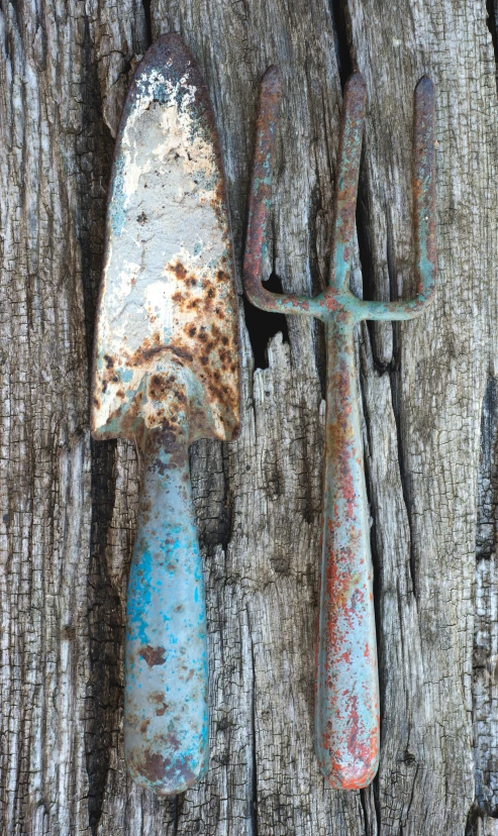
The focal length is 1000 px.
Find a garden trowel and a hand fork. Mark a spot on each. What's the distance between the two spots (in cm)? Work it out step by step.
Garden trowel: at (164, 392), depth ≈ 39.5 cm
Hand fork: at (344, 420), depth ≈ 38.7 cm
Gap in the image plane ≈ 7.1 cm
Depth gap = 39.5 - 38.7 = 0.8 cm
Total distance = √(gap in the image plane² + depth gap²) = √(7.1² + 0.8²) = 7.1 cm
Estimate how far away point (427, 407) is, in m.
0.43
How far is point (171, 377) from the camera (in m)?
0.40
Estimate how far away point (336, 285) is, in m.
0.40
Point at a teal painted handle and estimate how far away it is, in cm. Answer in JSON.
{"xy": [167, 630], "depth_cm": 36.6}
